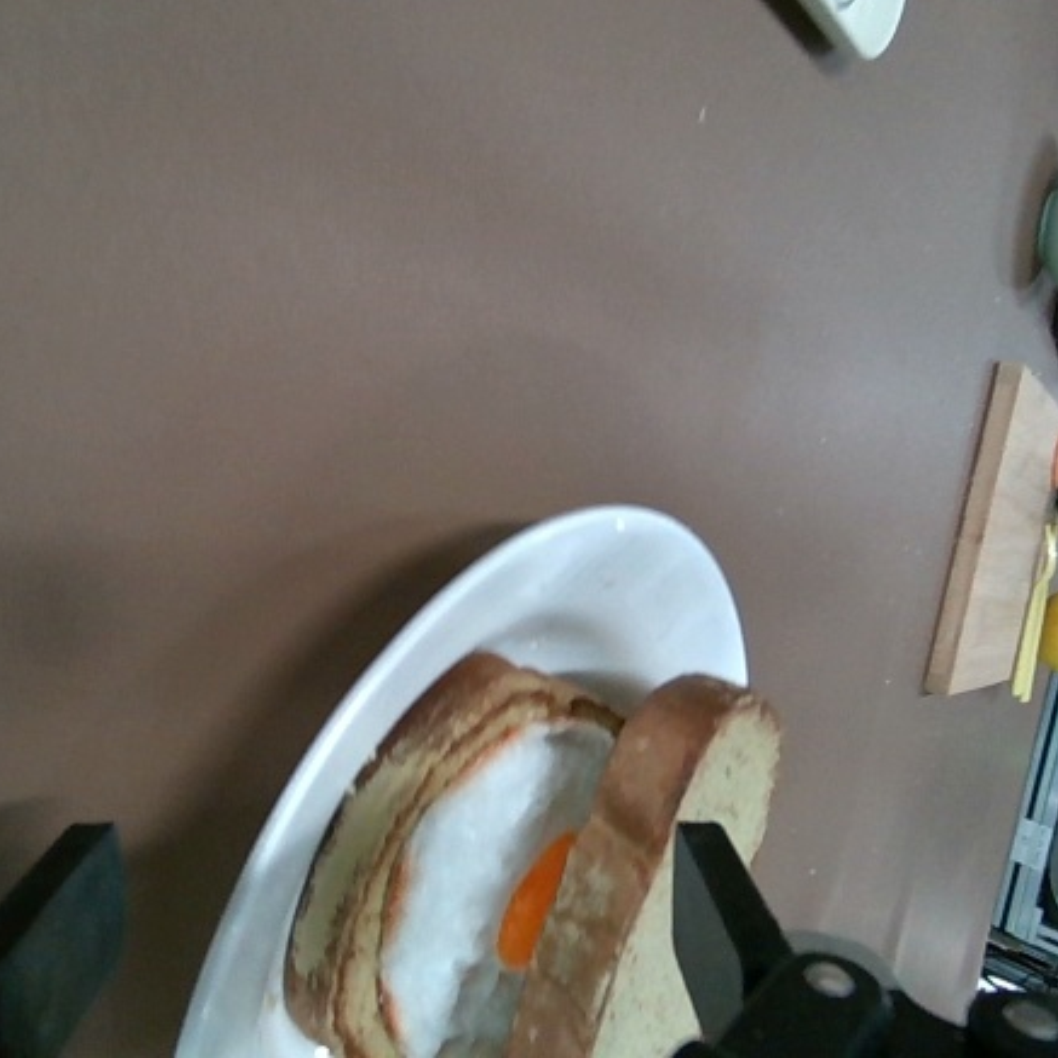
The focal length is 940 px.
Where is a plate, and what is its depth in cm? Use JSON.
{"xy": [604, 596], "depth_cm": 25.1}
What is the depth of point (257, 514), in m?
0.190
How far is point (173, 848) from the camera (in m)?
0.189
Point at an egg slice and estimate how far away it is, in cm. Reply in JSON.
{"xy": [480, 865], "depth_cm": 21.2}
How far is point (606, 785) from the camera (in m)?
0.210
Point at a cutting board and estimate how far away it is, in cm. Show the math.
Location: (1008, 507)
Edges: (964, 692), (1037, 378)
Span in pixels = √((1037 - 964)² + (692 - 378)²) = 322 px
Physical span ≈ 23.7 cm
Distance from the camera = focal length · physical span / span in pixels = 940 · 23.7 / 322 = 69.2 cm
